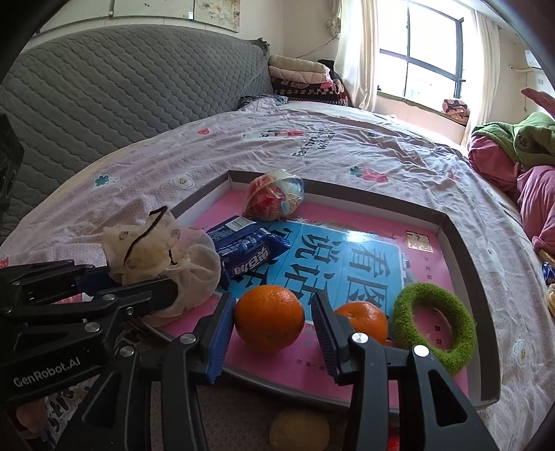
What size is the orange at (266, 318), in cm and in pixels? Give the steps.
Actual span ≈ 3.8 cm
Opposite edges: (237, 333), (300, 302)
Span in pixels = √((300 − 237)² + (333 − 302)²) = 70 px
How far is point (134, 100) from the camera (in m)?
0.509
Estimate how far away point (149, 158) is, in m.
0.402
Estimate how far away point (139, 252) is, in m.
0.106
